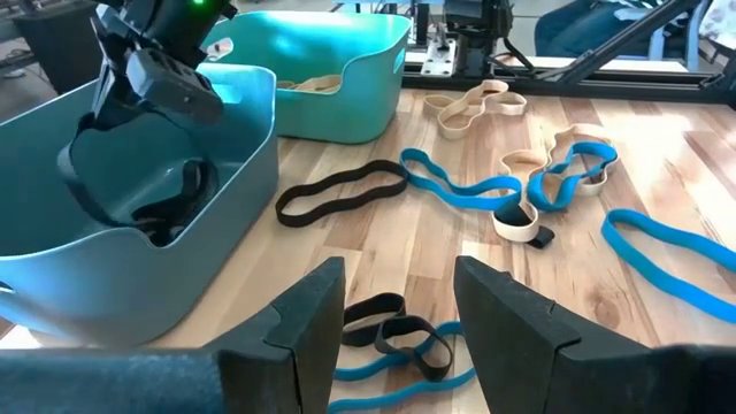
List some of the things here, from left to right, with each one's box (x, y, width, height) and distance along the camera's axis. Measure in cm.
- teal plastic bin: [0, 64, 278, 283], 19.7 cm
- teal plastic bin: [204, 12, 207, 132], 56.0 cm
- beige elastic band: [277, 75, 65, 18], 55.0 cm
- blue elastic band: [400, 148, 122, 62], 36.6 cm
- beige elastic band: [492, 150, 57, 93], 43.1 cm
- blue elastic band: [528, 141, 90, 71], 42.5 cm
- beige elastic band: [547, 123, 72, 74], 37.8 cm
- blue elastic band: [601, 209, 135, 114], 26.8 cm

